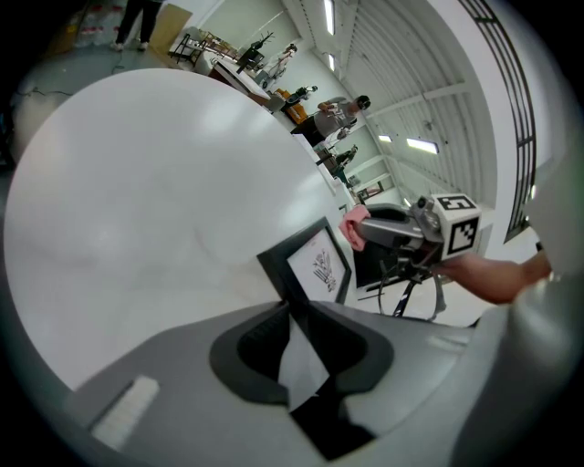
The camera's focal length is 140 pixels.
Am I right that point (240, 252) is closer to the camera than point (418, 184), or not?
Yes
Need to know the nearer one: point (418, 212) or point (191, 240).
Point (191, 240)
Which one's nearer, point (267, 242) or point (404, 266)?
Point (267, 242)
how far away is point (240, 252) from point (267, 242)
32 millimetres
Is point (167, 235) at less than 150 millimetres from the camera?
Yes
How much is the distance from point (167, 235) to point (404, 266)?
295 millimetres
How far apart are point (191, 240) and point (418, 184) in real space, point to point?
5999 millimetres
